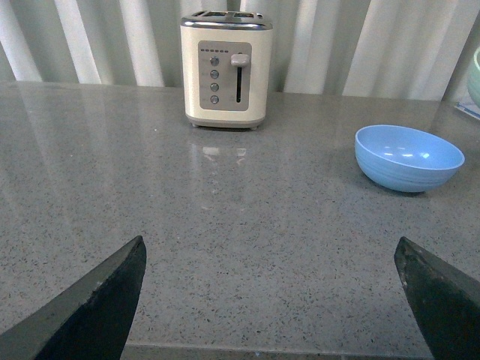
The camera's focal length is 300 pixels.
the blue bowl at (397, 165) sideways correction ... Right 18 centimetres.
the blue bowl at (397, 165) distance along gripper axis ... 24 centimetres.
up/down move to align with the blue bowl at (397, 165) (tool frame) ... Down 9 centimetres.
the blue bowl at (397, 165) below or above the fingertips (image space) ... Above.
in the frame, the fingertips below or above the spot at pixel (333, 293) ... Above.
